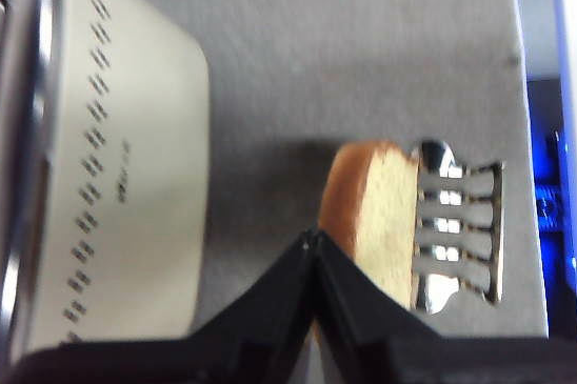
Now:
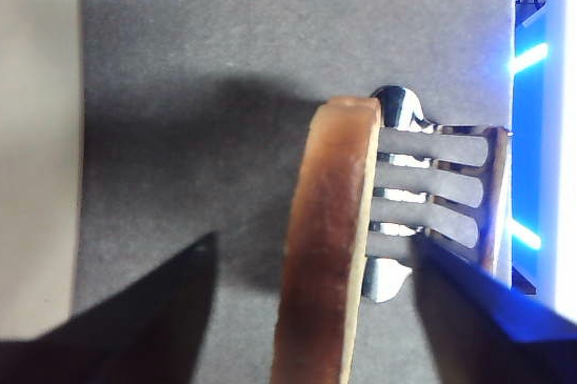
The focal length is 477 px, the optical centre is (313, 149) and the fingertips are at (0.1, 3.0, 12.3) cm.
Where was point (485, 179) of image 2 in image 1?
[494, 203]
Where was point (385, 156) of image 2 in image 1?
[434, 196]
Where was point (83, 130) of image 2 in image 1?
[208, 186]
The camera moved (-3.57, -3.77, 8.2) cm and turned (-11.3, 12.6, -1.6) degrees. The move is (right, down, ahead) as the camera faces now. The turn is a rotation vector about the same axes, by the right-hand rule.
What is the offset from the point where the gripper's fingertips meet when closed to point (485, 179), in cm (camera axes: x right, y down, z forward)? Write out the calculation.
Same point in image 1: (494, 203)
Lens distortion: small
Without the rotation = (494, 203) rotated by (11.3, -12.6, 1.6) degrees = (381, 111)
Disparity in x = 381 − 485 = -104 px
Pixels from centre = 381 − 313 = 68 px
Depth = (focal length × move right − pixels from centre × move ahead) ÷ disparity = (477 × (-3.57) − 68 × 8.2) ÷ (-104) = (-1702.89 − 557.6) ÷ (-104) = -2260.49 ÷ (-104) = 21.7 cm
Right of the camera = (x − centre x) × depth ÷ focal length = (485 − 313) × 21.7 ÷ 477 = 7.8 cm
Down from the camera = (y − centre y) × depth ÷ focal length = (179 − 149) × 21.7 ÷ 477 = 1.4 cm
Offset = (right, down, depth) − fingertips = (7.8, 1.4, 21.7) − (0.1, 3.0, 12.3) = (7.7, -1.6, 9.4) cm
Between the fingers? no
